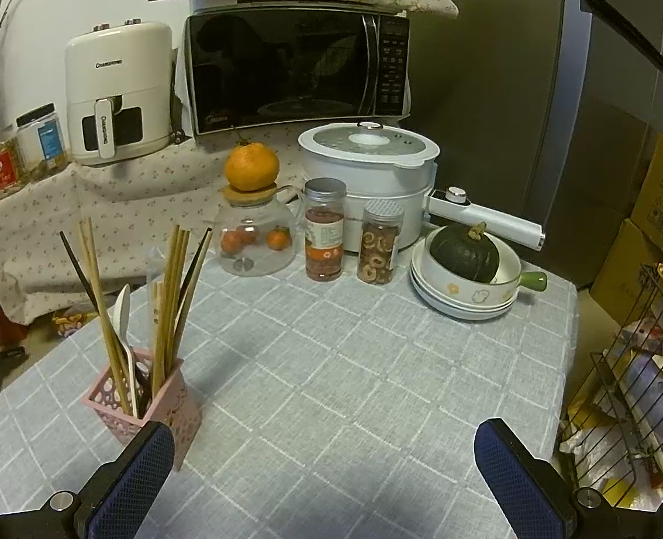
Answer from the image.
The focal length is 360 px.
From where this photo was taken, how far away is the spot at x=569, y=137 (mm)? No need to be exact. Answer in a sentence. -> The spot at x=569, y=137 lies at roughly 556 mm from the camera.
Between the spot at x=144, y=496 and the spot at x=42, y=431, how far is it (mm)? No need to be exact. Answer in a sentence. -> The 3D distance between the spot at x=42, y=431 and the spot at x=144, y=496 comes to 404 mm.
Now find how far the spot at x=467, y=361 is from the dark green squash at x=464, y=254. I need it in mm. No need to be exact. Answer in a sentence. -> The Euclidean distance from the dark green squash at x=464, y=254 to the spot at x=467, y=361 measures 140 mm.
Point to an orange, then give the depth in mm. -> x=251, y=167, 488 mm
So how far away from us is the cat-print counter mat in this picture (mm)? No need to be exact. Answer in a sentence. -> I can't tell, because I don't see any cat-print counter mat.
